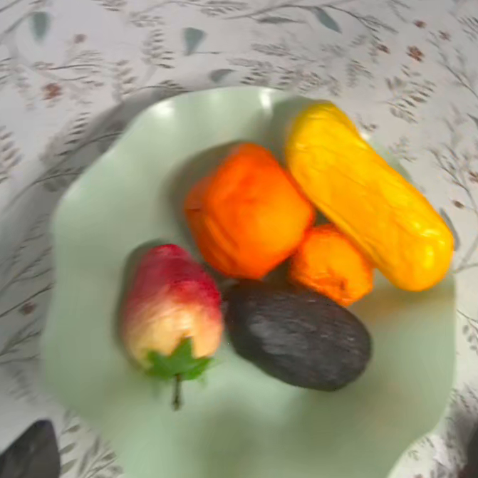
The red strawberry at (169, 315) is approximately 5.4 cm in width.
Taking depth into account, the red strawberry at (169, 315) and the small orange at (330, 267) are 9.6 cm apart.
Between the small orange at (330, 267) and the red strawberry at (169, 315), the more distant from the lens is the small orange.
